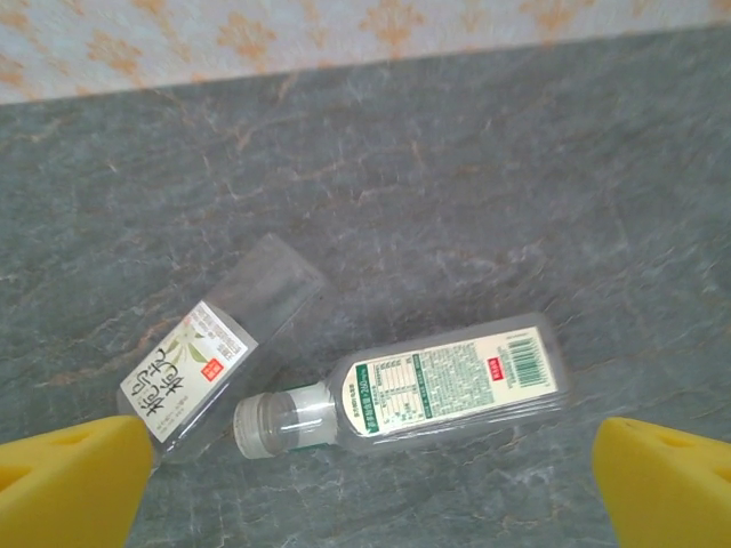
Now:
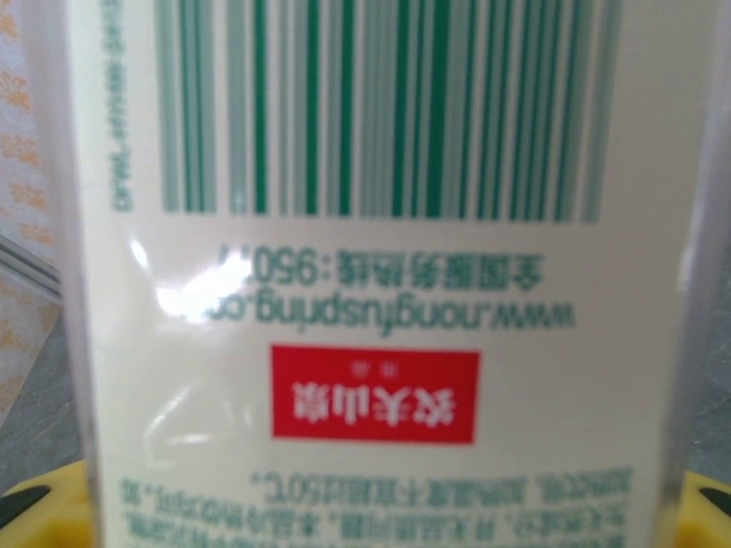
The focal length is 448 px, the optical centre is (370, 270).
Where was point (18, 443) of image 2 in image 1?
out of view
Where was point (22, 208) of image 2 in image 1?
out of view
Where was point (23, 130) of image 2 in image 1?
out of view
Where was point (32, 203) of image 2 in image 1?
out of view
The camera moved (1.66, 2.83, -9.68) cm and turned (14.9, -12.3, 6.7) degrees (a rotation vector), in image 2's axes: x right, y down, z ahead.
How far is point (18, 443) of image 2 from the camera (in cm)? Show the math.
In image 1: out of view, so can't triangulate
Depth by eye ≈ 58.8 cm
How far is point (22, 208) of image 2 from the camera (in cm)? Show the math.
In image 1: out of view, so can't triangulate
Depth by eye ≈ 66.7 cm
